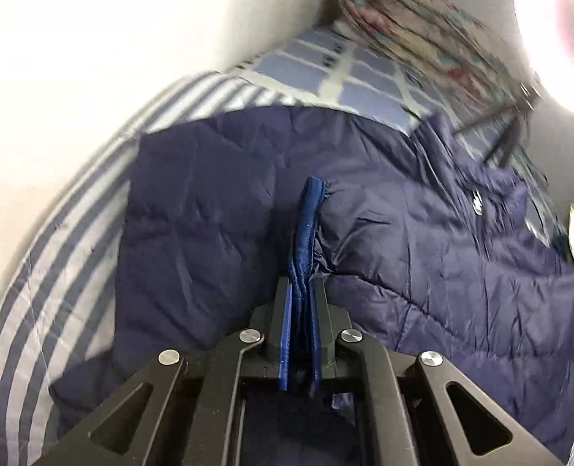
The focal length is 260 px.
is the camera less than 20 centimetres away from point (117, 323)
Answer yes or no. Yes.
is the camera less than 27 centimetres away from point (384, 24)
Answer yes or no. No.
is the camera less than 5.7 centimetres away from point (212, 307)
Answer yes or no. No.
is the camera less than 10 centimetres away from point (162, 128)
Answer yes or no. No.
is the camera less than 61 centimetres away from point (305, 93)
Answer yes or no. Yes.
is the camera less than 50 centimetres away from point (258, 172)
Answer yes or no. Yes.
